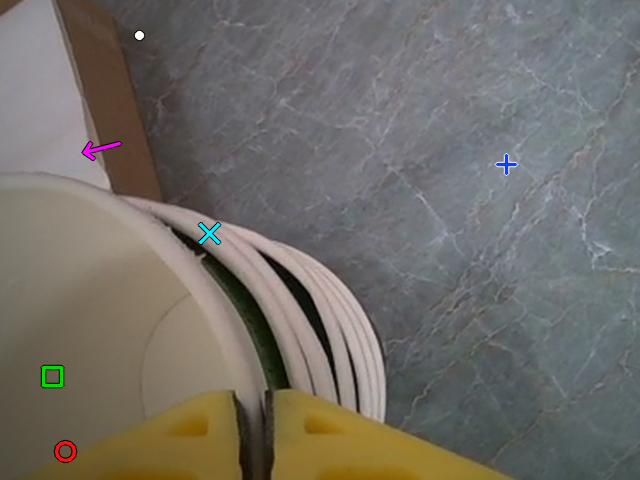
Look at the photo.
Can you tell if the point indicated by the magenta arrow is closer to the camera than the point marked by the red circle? no
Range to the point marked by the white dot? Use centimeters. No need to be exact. 33cm
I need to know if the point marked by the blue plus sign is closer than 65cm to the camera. yes
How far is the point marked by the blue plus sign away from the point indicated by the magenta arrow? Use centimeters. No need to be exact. 18cm
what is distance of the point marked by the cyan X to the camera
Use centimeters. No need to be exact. 12cm
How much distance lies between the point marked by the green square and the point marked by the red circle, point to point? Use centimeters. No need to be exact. 2cm
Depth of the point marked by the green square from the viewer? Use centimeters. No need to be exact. 15cm
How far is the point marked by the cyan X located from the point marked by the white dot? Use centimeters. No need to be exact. 25cm
